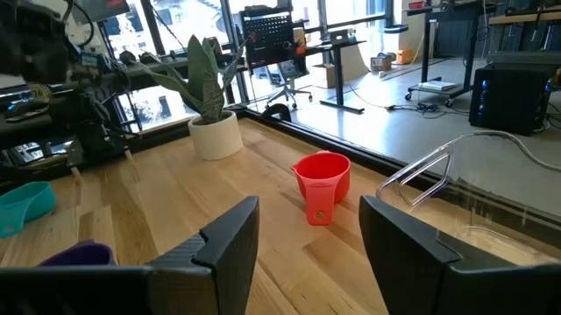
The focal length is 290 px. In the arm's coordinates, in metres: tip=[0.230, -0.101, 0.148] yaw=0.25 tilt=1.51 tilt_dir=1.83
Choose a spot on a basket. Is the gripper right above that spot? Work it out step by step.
Basket: pixel (479, 189)
Spot straight below the gripper: below the picture
Offset right in the picture ≈ 0.169 m
Offset up in the picture ≈ 0.152 m
Picture right, in the arm's axes = (cos(yaw), sin(yaw)) = (cos(0.25), sin(0.25)) = (0.969, 0.247)
Picture up, in the arm's axes = (-sin(yaw), cos(yaw)) = (-0.247, 0.969)
Move = offset right * picture right + offset up * picture up = 0.169 * (0.969, 0.247) + 0.152 * (-0.247, 0.969) = (0.126, 0.189) m
Goal = tip + move = (0.230, -0.101) + (0.126, 0.189) = (0.356, 0.088) m
Length of the move = sqrt(0.126^2 + 0.189^2) = 0.227 m
Lined up (within 0.02 m)? 0.227 >= 0.02, so no
